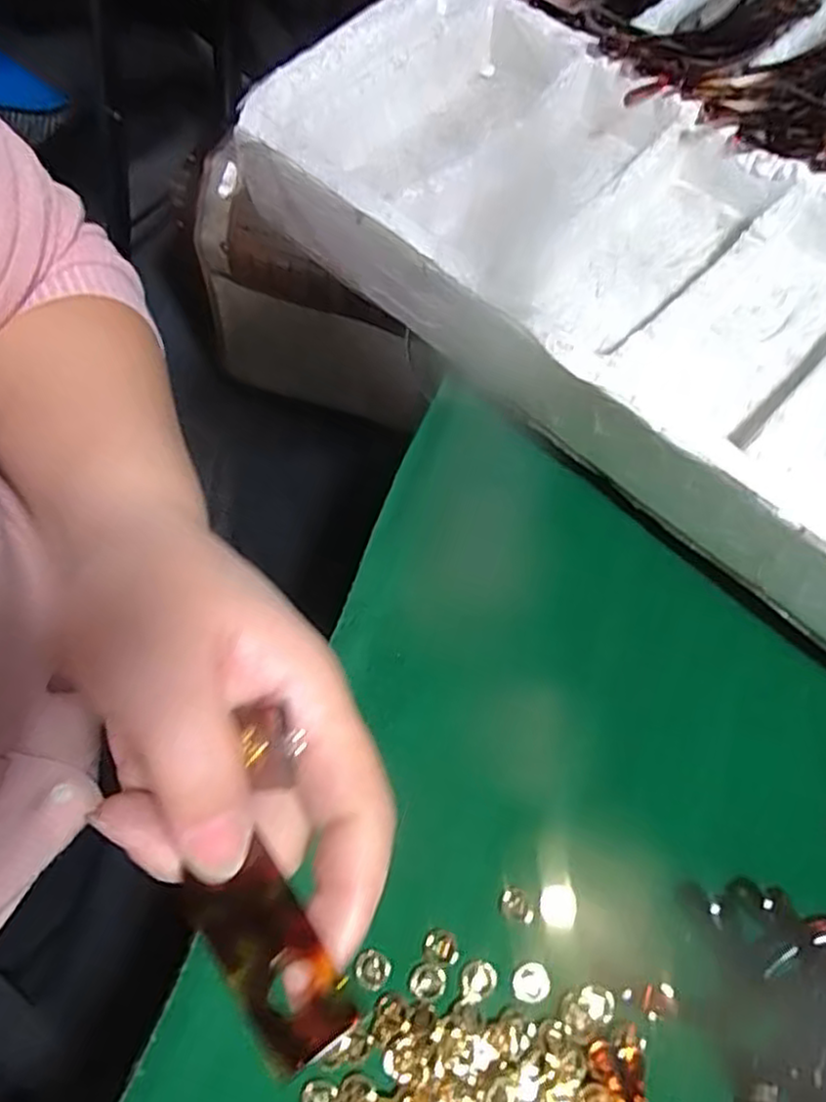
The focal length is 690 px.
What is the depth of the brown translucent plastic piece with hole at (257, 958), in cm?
15.0
